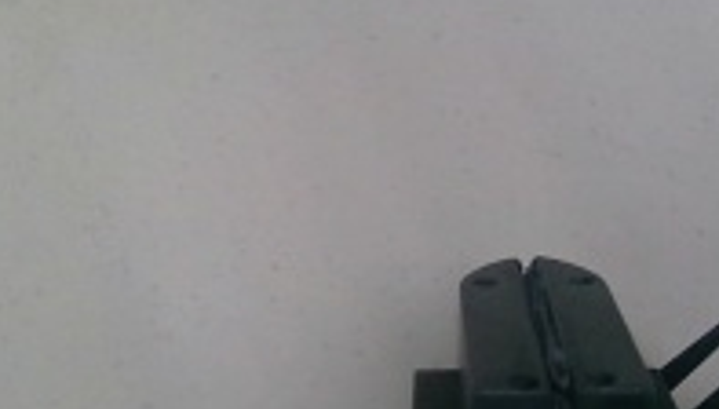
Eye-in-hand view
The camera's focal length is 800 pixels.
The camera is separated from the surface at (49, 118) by 13.4 centimetres.
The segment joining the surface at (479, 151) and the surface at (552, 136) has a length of 1.2 centimetres.
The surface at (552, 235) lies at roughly 12.1 centimetres from the camera.
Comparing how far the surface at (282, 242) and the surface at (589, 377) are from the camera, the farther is the surface at (282, 242).
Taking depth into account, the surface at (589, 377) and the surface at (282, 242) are 6.1 centimetres apart.
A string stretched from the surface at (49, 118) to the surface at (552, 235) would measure 8.2 centimetres.
